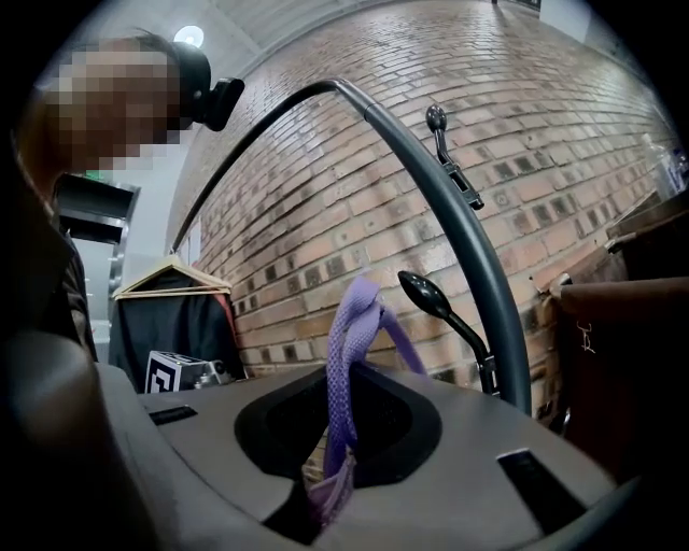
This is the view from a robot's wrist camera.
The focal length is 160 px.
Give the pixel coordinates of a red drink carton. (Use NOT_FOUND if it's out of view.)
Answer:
NOT_FOUND
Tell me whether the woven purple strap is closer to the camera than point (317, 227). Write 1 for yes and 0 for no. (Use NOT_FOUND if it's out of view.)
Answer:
1
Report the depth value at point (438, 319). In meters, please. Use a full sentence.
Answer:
The distance from the camera to point (438, 319) is 0.291 m.
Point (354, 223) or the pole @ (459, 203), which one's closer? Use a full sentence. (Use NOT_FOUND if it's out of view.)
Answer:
Comparing how far the pole @ (459, 203) and point (354, 223) are from the camera, the nearer is the pole @ (459, 203).
